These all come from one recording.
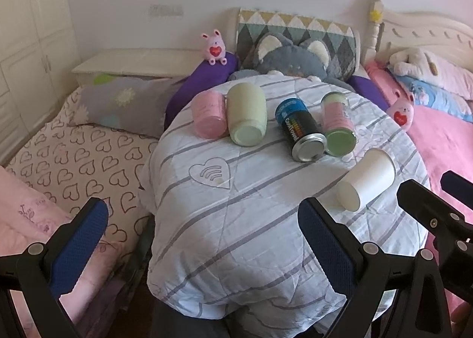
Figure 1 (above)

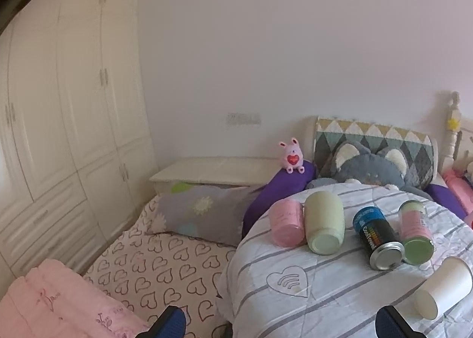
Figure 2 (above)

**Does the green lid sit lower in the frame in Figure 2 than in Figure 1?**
yes

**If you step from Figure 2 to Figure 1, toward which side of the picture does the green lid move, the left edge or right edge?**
left edge

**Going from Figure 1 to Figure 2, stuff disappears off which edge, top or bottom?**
bottom

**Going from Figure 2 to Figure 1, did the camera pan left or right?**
right

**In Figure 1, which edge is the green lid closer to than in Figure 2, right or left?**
left

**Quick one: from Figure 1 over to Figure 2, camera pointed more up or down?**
up

